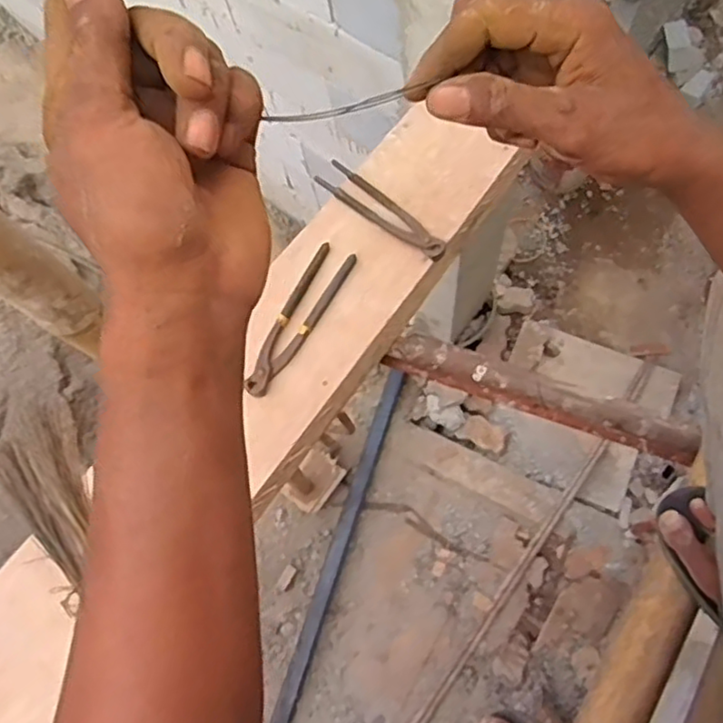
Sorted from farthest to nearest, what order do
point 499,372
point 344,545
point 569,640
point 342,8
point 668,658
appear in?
point 344,545
point 569,640
point 342,8
point 499,372
point 668,658

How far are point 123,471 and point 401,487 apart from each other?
2.536 m

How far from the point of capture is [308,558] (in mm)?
2608

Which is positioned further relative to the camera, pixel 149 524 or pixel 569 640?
pixel 569 640

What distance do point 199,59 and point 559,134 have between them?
0.510 ft

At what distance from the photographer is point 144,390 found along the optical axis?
0.256m

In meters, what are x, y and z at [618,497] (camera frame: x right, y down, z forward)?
(1.092, 0.573, 2.635)

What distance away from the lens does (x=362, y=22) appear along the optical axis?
55.27 inches

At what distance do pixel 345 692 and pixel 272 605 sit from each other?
1.437 feet

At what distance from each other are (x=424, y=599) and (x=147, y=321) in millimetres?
2565

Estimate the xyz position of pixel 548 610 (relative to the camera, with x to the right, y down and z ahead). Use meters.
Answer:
(0.757, 0.991, 2.563)

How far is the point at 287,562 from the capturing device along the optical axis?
257.3 cm

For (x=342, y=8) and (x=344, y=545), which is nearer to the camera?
(x=342, y=8)

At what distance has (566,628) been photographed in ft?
7.999

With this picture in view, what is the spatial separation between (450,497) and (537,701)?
0.790m

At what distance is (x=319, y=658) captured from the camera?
259.3 cm

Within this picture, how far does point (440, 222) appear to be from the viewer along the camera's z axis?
0.897m

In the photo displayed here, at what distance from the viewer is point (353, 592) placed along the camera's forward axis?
8.769 feet

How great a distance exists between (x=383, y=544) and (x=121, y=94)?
2585 millimetres

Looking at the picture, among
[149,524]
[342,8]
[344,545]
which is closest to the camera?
[149,524]

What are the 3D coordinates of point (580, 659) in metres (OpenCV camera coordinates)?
(0.827, 1.106, 2.387)

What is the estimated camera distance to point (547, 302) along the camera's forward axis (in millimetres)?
2835
